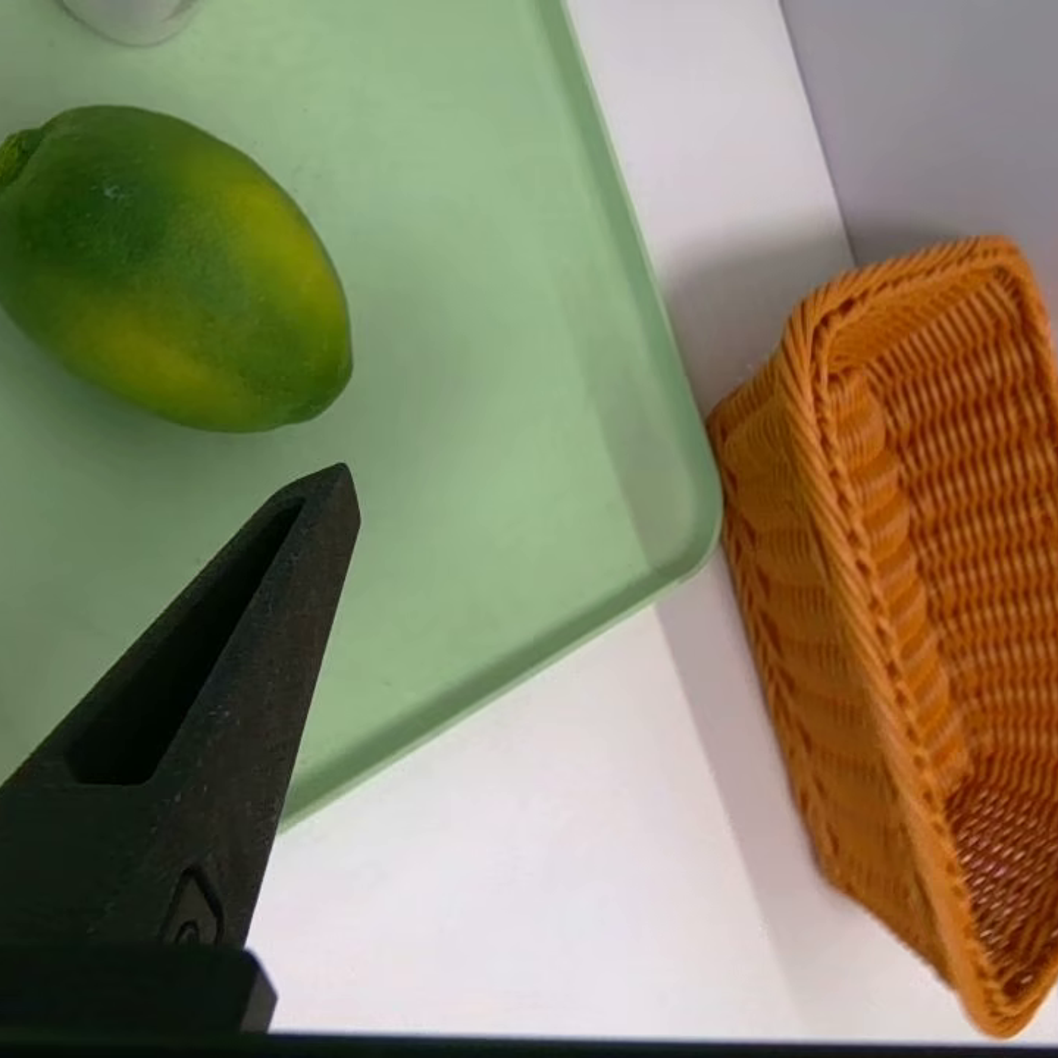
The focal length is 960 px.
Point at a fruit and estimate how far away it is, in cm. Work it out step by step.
Position in the image: (153, 254)
Endpoints: (106, 389), (227, 146)
Size in the image = √((227 - 106)² + (389 - 146)²) = 271 px
Physical size ≈ 6.1 cm
Distance from the camera = focal length × physical size / size in the image = 960 × 6.1 / 271 = 21.6 cm
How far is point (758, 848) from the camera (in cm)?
40.0
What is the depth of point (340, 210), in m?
0.294
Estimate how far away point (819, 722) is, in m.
0.386
